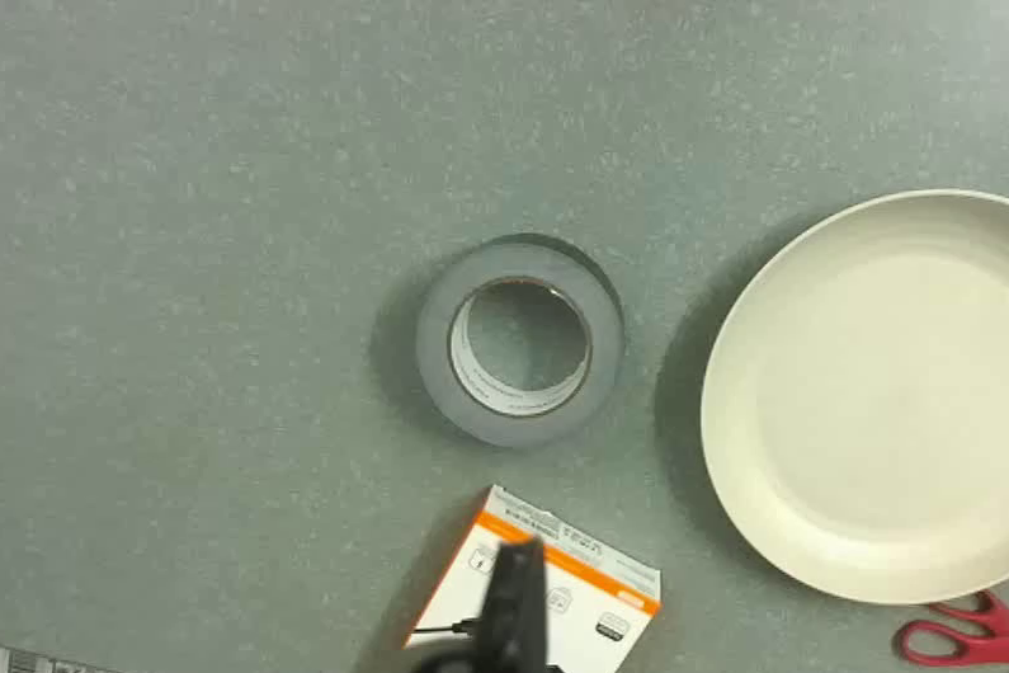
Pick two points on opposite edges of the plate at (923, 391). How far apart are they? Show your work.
True size ≈ 25.3 cm
Opposite edges: (920, 192), (920, 602)
Apparent size = 602 - 192 = 410 px
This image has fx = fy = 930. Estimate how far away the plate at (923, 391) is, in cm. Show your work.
Distance from the camera = focal length × true size / apparent size = 930 × 25.3 / 410 = 57.4 cm
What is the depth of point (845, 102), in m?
0.520
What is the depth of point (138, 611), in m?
0.648
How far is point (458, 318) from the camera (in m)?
0.523
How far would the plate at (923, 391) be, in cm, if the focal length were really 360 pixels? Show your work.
Distance from the camera = focal length × true size / apparent size = 360 × 25.3 / 410 = 22.2 cm
